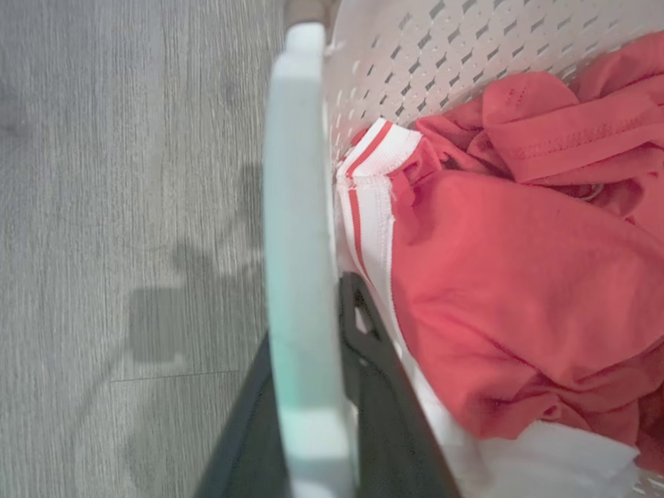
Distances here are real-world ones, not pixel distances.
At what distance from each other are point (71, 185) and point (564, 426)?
11.58 inches

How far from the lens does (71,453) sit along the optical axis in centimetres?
23.8

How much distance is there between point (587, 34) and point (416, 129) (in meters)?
0.08

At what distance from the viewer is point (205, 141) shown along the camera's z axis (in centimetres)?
24.9

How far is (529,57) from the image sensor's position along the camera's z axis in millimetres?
157

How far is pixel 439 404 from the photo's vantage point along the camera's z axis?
0.525ft

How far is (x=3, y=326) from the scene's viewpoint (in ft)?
0.78

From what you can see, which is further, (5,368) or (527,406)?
(5,368)

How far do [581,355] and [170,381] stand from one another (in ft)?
0.73

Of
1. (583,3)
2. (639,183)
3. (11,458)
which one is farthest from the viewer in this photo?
(11,458)

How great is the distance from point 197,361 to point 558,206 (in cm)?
21.7

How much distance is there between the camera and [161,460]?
0.796 feet

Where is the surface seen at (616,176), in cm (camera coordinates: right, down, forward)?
(11.8, -3.0, 15.6)

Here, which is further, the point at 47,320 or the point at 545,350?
the point at 47,320

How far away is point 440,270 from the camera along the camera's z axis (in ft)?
0.50

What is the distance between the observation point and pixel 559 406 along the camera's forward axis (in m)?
0.16

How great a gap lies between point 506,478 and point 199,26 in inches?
11.96

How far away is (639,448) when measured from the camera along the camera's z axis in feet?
0.56

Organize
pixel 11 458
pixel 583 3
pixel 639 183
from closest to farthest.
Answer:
pixel 583 3 → pixel 639 183 → pixel 11 458

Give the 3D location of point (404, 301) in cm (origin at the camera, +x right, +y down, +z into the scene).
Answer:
(2.8, 2.0, 15.0)

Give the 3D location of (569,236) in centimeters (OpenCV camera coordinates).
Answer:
(9.6, -0.5, 15.5)

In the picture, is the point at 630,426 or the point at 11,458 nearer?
the point at 630,426

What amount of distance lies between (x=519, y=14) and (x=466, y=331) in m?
0.12
